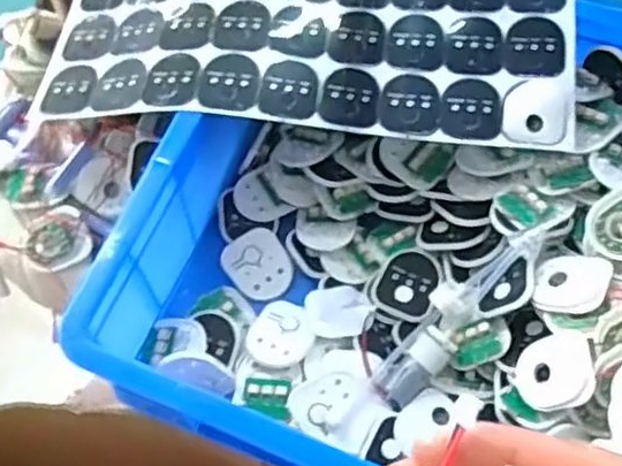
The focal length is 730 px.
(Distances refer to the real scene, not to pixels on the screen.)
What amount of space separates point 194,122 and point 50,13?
23.5 centimetres

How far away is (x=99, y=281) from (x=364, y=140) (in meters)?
0.249

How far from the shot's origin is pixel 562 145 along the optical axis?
1.782ft

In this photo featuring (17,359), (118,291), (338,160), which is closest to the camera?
(118,291)

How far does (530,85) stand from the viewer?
21.72 inches

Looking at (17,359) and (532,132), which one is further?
(17,359)

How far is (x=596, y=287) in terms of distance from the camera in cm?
50.8

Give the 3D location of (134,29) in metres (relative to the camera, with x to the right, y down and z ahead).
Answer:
(-0.150, -0.173, 0.619)

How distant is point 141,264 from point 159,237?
1.01 inches

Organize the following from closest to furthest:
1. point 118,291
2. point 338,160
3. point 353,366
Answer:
point 118,291 < point 353,366 < point 338,160

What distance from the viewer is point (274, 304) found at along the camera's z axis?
59.0 centimetres

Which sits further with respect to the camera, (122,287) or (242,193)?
(242,193)

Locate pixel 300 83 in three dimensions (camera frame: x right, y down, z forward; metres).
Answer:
(-0.008, -0.116, 0.566)

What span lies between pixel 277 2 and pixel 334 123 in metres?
0.125

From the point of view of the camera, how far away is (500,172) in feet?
1.916

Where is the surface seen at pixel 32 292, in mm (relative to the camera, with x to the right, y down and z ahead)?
(-248, 53, 661)

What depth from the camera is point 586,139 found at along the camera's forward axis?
21.91 inches

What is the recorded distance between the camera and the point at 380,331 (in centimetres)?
58.0

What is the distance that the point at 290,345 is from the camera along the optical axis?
57.2 centimetres

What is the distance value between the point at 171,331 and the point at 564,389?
0.963 feet

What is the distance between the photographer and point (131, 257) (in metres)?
0.516

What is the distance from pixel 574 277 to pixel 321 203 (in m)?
0.211
